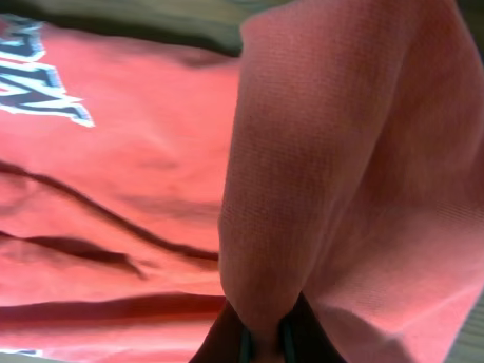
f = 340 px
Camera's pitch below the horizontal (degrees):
76 deg
